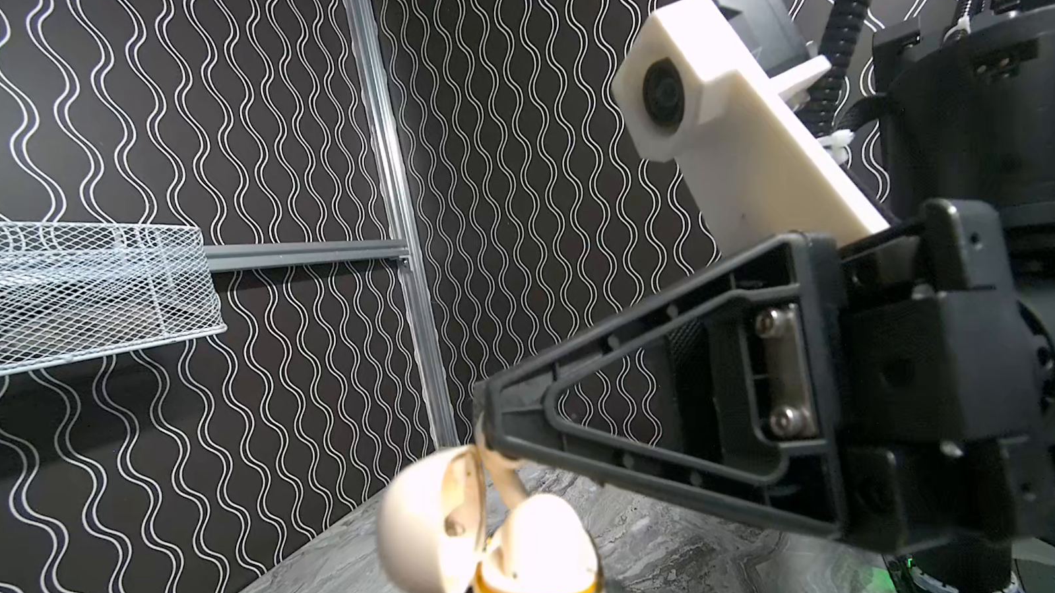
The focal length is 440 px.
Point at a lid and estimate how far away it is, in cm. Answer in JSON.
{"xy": [431, 524], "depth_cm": 6.9}
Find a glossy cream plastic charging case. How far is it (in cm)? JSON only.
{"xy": [532, 570], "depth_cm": 7.0}
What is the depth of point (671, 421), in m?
0.130
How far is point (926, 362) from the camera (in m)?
0.088
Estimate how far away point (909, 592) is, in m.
0.388
